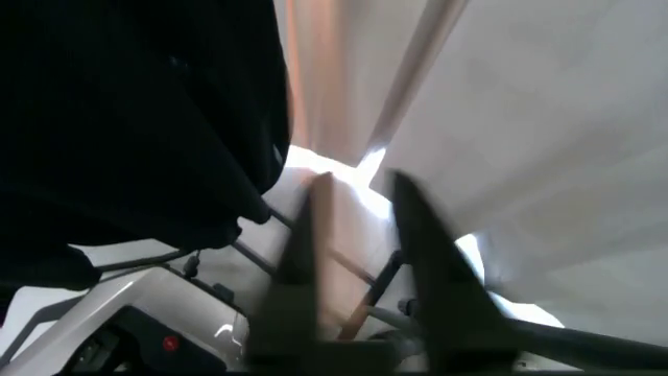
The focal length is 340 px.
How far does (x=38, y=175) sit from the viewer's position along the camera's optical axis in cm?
26.7

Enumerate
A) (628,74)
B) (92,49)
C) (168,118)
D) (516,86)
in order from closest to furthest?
(92,49) → (168,118) → (628,74) → (516,86)

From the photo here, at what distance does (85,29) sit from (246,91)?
204 millimetres

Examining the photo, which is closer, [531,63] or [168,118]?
[168,118]

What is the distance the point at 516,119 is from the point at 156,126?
59.7cm

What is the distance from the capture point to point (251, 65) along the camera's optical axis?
1.358ft

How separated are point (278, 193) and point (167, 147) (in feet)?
2.31

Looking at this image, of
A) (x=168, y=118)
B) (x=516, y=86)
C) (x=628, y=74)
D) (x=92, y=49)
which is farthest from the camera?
(x=516, y=86)

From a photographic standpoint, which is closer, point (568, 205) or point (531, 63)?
point (531, 63)

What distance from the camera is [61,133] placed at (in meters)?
0.27

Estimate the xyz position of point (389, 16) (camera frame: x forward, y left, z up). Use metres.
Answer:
(0.634, -0.105, 0.319)

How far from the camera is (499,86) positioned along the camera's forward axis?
0.60 metres

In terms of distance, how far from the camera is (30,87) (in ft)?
0.76

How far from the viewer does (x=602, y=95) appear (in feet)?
1.59

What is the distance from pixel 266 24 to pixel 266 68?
0.187 ft

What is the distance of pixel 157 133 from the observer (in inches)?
13.42

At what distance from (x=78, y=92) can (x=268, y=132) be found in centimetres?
29.9

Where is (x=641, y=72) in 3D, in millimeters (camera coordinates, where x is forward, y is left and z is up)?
(429, -391, 144)

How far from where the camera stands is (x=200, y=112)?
0.39 m

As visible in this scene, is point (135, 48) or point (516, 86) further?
point (516, 86)

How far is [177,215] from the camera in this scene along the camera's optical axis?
45.6 centimetres

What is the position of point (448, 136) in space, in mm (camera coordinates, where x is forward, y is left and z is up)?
(776, -262, 115)

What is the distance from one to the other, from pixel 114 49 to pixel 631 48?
56.3 centimetres
